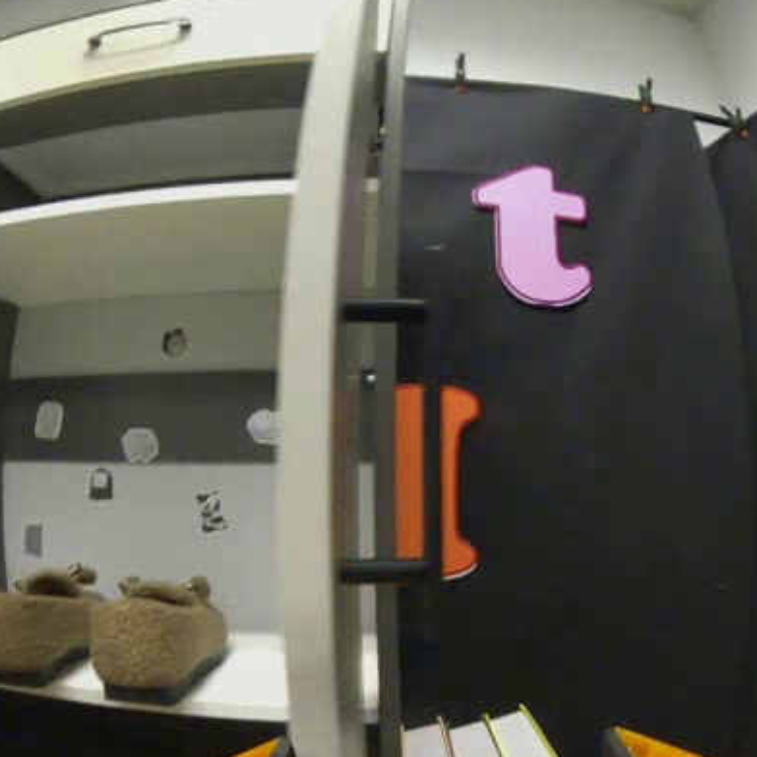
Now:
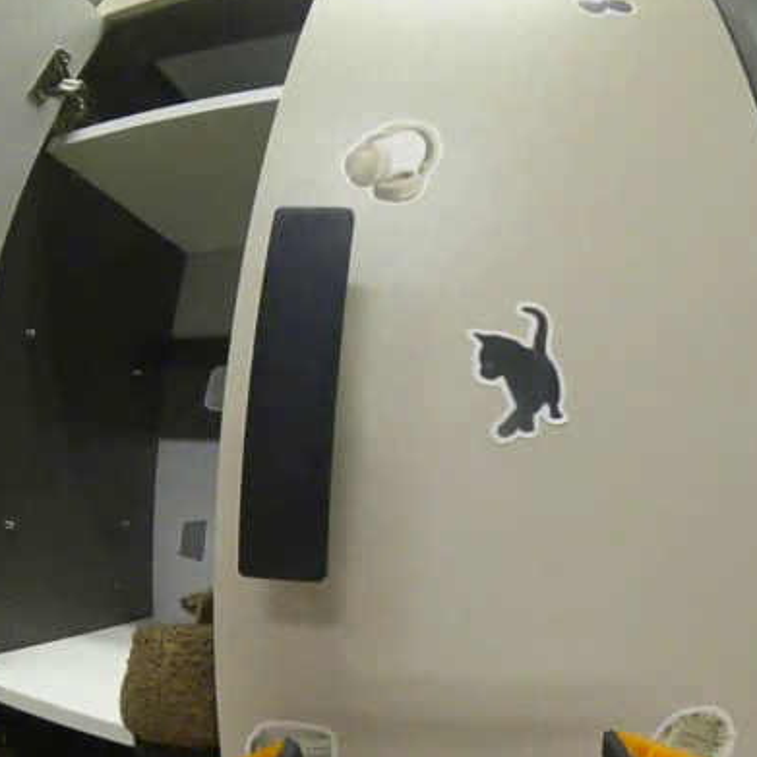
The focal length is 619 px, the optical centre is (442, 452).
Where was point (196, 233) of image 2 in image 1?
[29, 291]
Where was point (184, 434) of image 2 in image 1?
[23, 457]
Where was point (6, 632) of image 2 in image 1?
out of view
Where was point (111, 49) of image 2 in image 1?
out of view
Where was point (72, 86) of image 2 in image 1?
out of view
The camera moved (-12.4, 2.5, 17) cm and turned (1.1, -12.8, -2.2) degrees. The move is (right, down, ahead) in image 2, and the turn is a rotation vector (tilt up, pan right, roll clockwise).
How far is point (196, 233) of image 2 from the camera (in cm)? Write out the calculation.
Same point in image 1: (29, 291)
Lens distortion: too large to triangulate
Depth ~ 58.1 cm
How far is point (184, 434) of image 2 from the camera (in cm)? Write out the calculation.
Same point in image 1: (23, 457)
Lens distortion: too large to triangulate
Depth ~ 61.1 cm
